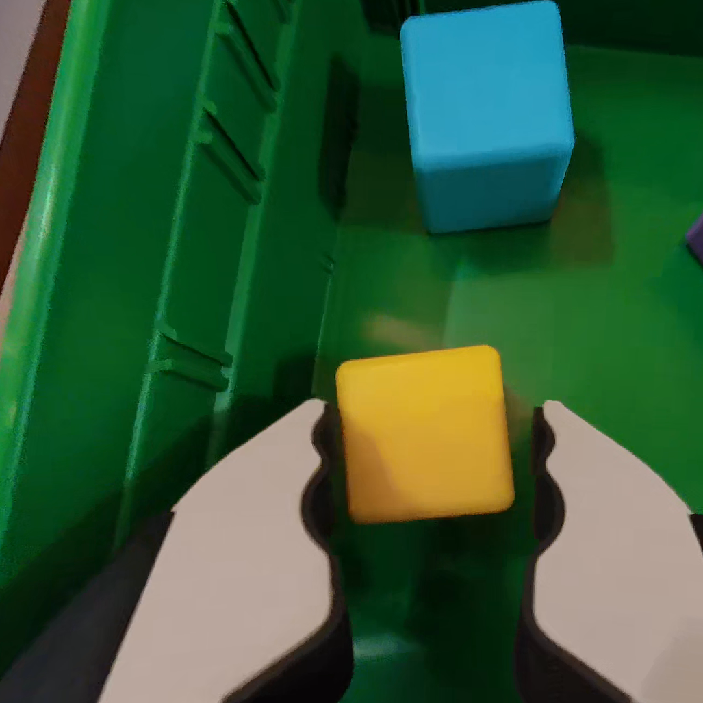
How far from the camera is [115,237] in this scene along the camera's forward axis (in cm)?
10.9

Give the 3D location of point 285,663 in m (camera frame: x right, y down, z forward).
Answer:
(-0.008, 0.038, 0.064)

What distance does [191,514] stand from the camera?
0.093 metres

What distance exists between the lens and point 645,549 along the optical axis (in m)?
0.074

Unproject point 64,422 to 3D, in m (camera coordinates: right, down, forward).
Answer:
(-0.046, 0.013, 0.100)

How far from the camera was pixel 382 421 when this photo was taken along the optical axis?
13.6 cm

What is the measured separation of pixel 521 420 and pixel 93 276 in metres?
0.122

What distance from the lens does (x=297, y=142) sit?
0.165 m

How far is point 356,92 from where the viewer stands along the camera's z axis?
20.3cm

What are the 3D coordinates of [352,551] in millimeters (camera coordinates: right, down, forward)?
(1, 66, 172)

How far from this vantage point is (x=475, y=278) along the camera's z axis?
184 millimetres

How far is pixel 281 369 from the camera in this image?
6.53 inches

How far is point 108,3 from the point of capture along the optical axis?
4.16 inches
